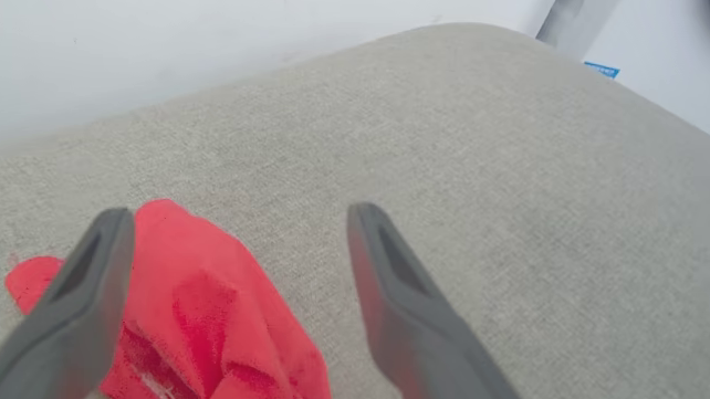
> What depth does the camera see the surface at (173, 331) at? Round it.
The surface at (173, 331) sits about 0.16 metres away.
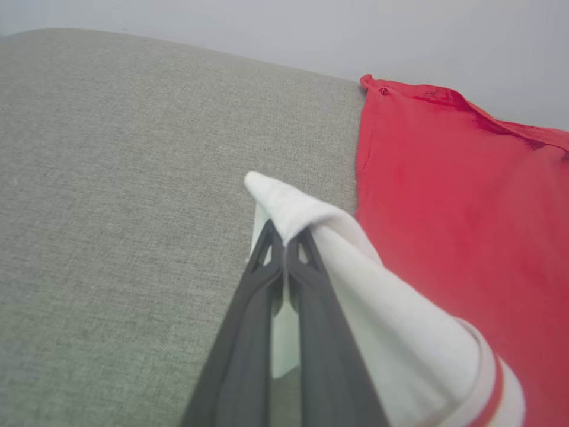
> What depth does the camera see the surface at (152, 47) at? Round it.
The surface at (152, 47) sits about 0.32 metres away.
